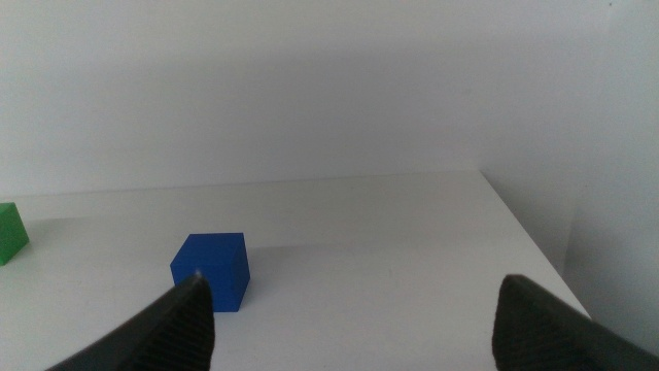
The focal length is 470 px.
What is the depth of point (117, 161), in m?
0.652
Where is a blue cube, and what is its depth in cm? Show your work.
Pixel: (211, 254)
Endpoints: (172, 272), (248, 272)
Apparent size = 248 - 172 = 76 px
Actual size ~ 6.8 cm
Depth = focal length * actual size / apparent size = 470 * 6.8 / 76 = 42.1 cm
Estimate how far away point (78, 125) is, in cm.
62.8
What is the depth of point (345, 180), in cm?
65.2
